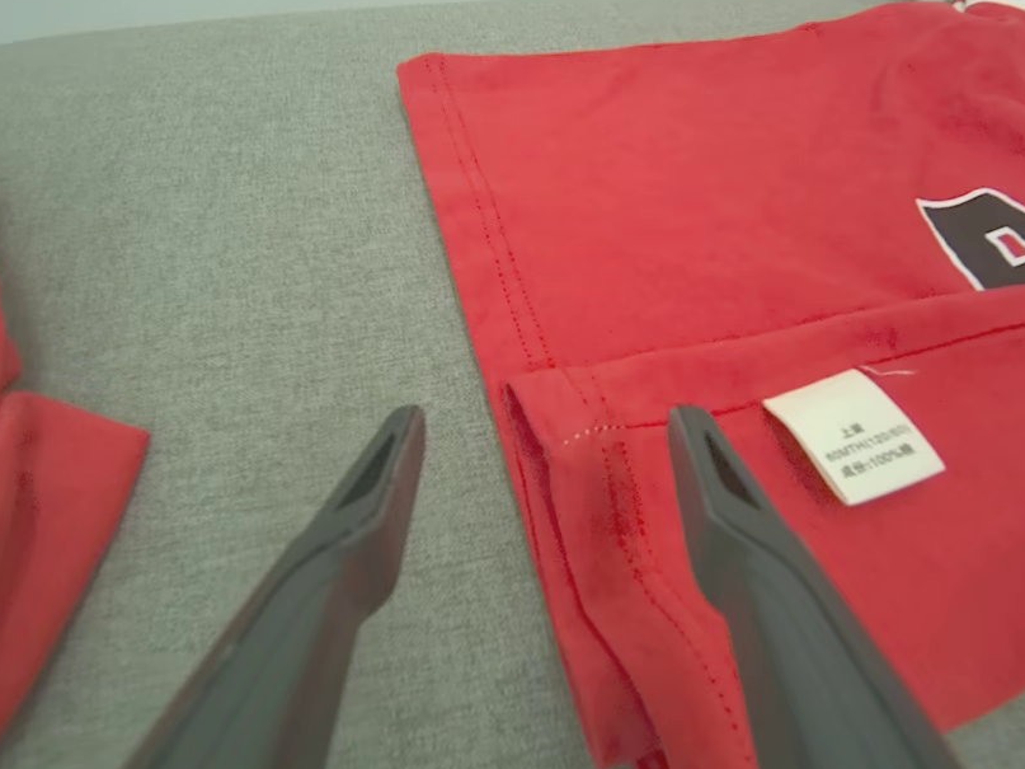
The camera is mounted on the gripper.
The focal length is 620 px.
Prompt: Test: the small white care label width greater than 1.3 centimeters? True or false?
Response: true

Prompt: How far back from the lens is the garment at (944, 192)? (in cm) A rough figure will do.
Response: 19

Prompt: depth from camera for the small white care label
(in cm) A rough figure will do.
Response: 13

